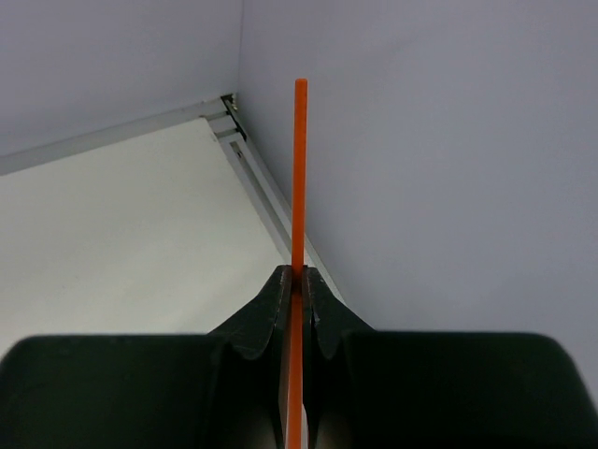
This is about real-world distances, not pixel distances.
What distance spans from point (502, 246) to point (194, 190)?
0.303m

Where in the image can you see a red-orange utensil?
[299, 168]

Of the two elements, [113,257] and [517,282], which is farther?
[113,257]

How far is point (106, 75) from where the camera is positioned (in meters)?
0.370

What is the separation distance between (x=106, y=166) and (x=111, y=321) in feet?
0.548

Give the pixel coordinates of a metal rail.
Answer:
[266,192]

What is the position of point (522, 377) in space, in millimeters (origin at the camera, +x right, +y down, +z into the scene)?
(20, 14, 33)

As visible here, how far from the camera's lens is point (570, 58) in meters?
0.151

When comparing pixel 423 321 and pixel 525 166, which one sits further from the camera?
pixel 423 321

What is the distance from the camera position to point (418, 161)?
0.809 feet

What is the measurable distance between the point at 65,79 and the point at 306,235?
11.63 inches

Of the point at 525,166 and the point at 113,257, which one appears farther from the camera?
the point at 113,257

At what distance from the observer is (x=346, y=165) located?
1.056 feet

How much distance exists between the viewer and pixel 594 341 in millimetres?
185

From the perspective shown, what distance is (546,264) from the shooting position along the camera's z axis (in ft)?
0.634

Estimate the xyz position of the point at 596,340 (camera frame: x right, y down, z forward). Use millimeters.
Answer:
(153, 59, 185)

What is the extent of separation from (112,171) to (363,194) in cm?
26.7

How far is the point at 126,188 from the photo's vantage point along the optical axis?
387 mm

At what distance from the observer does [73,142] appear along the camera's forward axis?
0.404 metres
